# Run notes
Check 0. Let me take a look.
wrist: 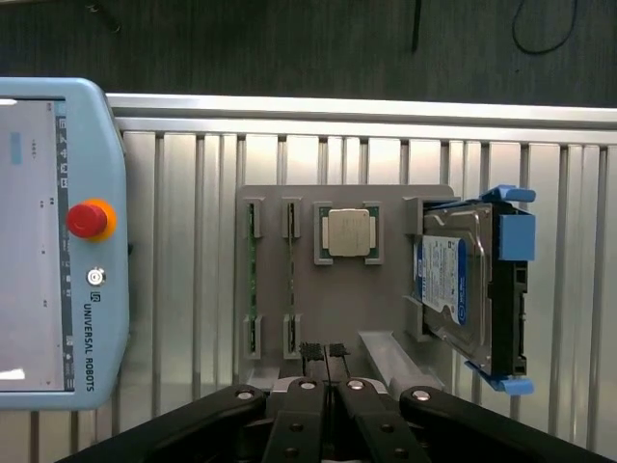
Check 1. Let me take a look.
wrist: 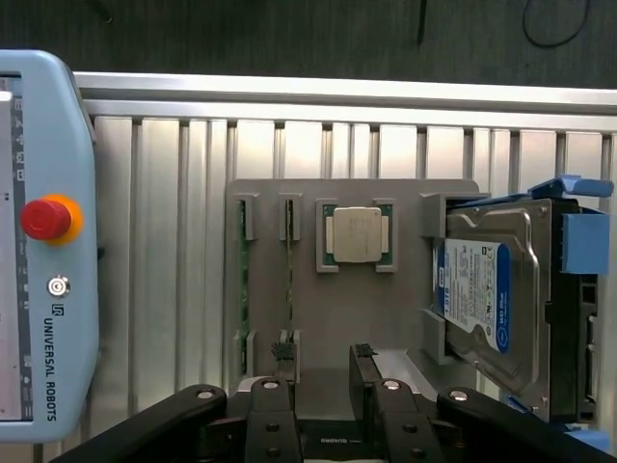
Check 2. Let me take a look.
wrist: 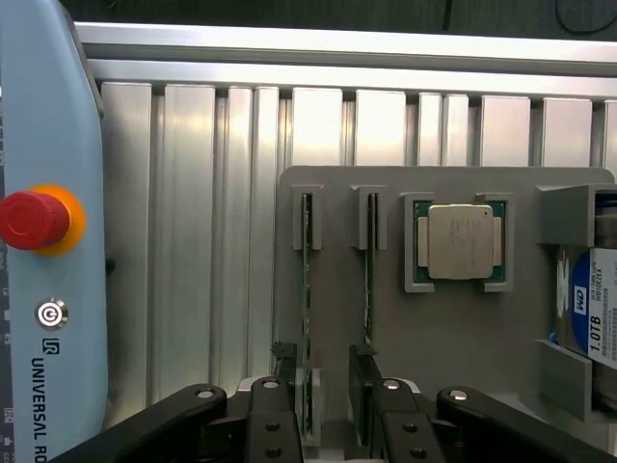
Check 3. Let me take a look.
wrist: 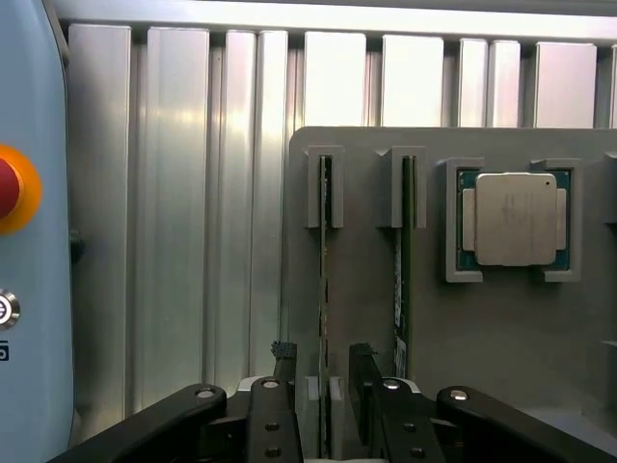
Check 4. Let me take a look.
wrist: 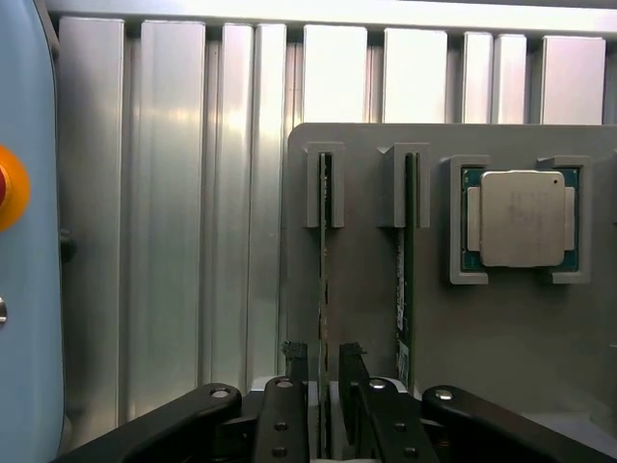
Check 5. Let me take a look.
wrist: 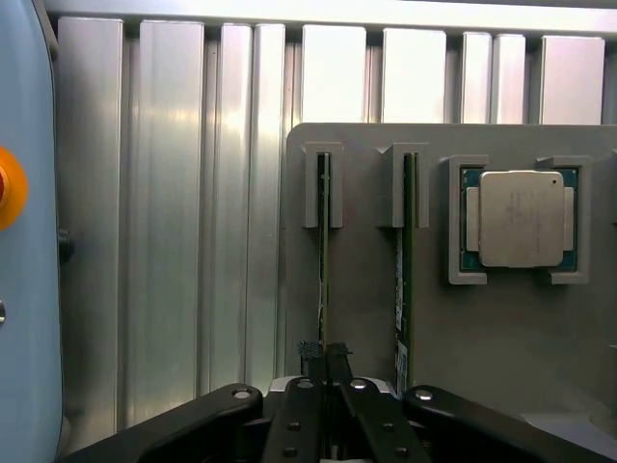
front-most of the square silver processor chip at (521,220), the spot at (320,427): The spot at (320,427).
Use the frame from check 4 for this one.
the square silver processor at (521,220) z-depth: 16.8 centimetres.
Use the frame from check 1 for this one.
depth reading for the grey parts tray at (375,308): 31.4 centimetres.
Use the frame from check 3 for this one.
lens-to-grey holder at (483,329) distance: 18.9 centimetres.
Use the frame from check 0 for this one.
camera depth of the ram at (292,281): 36.2 centimetres.
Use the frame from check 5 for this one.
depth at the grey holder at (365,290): 18.1 centimetres.
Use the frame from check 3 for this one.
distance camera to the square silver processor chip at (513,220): 17.4 centimetres.
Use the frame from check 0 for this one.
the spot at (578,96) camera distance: 124.3 centimetres.
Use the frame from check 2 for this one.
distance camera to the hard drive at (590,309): 20.0 centimetres.
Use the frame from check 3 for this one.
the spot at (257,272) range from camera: 19.5 centimetres.
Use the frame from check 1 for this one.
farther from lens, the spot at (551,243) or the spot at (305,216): The spot at (305,216).
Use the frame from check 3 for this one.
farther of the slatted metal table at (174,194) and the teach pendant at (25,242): The slatted metal table.
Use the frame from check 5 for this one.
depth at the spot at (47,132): 15.3 centimetres.
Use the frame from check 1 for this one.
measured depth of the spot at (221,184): 31.8 centimetres.
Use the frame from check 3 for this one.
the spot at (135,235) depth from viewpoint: 19.5 centimetres.
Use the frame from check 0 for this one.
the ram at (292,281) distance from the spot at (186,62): 108.9 centimetres.
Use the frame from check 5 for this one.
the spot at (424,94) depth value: 18.7 centimetres.
